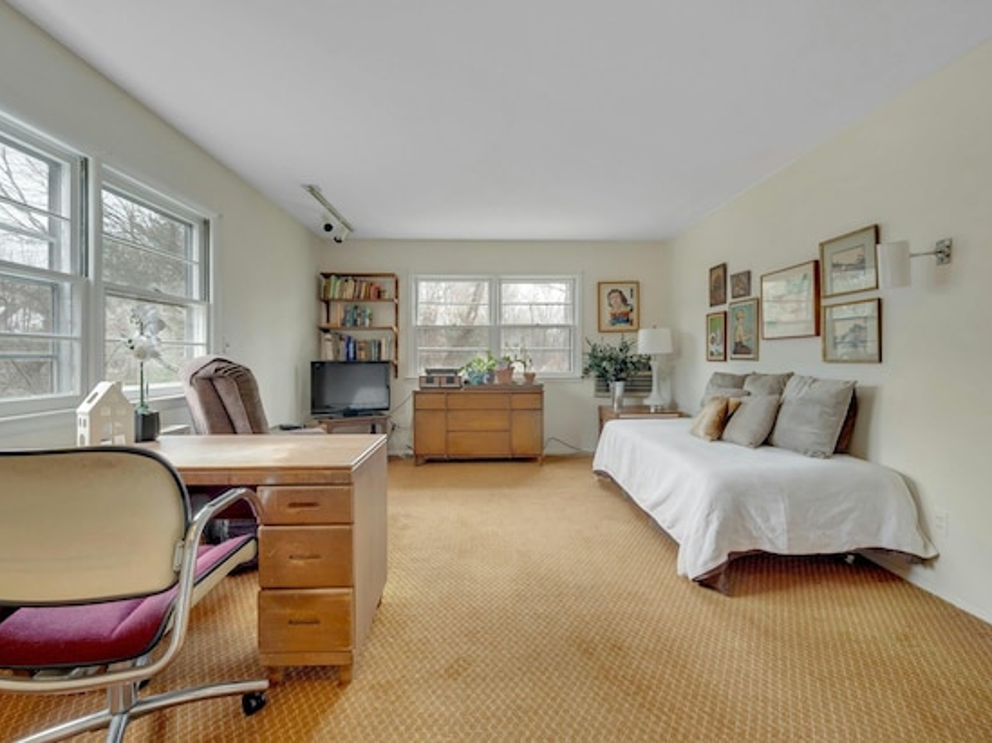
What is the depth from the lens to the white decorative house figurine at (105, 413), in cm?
174.7
